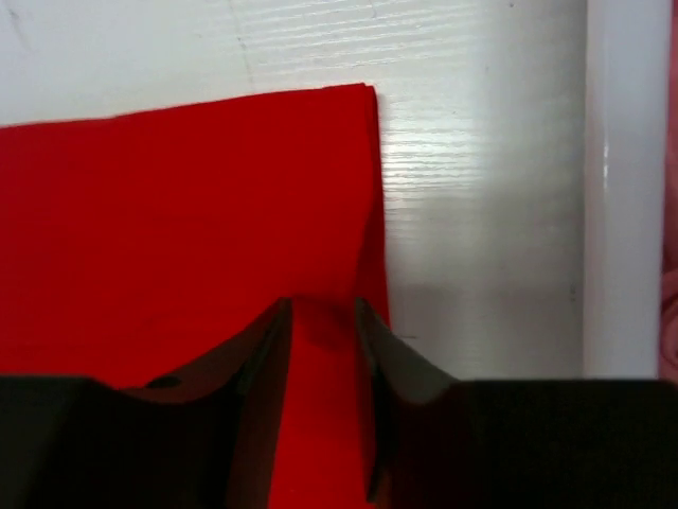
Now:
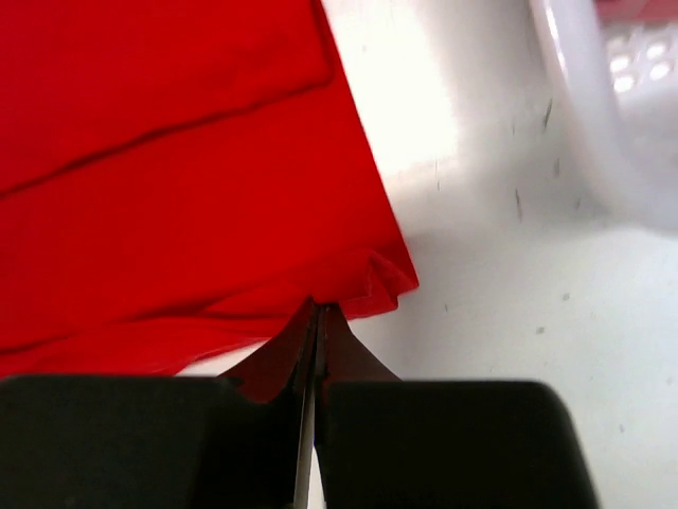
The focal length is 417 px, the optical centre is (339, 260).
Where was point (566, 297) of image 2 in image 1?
out of view
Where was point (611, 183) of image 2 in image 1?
out of view
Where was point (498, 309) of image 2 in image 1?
out of view
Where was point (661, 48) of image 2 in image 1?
out of view
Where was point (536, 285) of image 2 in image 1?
out of view
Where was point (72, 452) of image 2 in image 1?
on the gripper
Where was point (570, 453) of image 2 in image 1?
on the gripper
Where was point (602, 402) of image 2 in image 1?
out of view
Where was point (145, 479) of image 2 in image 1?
on the gripper
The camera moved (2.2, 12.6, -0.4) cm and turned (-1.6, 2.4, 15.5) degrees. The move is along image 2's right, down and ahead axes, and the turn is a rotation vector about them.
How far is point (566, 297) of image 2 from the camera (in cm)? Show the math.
Match in image 1: out of view, so can't triangulate
Depth ≈ 21.6 cm
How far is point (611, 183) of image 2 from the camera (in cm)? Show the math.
Match in image 1: out of view, so can't triangulate
Depth ≈ 18.5 cm
